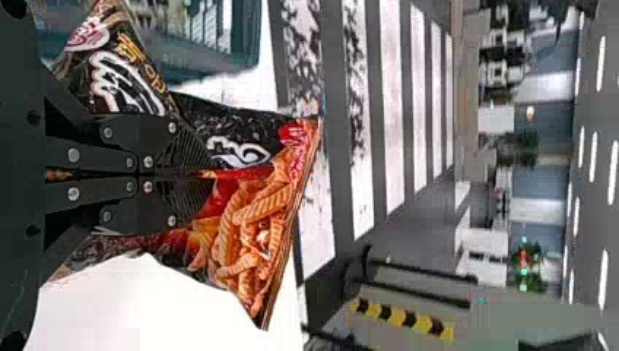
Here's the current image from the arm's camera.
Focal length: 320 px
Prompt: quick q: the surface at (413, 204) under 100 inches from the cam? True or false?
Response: False.

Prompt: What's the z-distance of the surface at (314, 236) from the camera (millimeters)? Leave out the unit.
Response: 2141

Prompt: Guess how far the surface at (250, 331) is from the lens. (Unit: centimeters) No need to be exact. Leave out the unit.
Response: 60

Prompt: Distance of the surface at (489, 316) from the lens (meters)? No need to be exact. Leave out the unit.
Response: 2.29

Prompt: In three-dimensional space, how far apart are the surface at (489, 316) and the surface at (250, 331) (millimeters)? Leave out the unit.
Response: 2335

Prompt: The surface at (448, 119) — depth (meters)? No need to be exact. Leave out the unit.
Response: 5.49

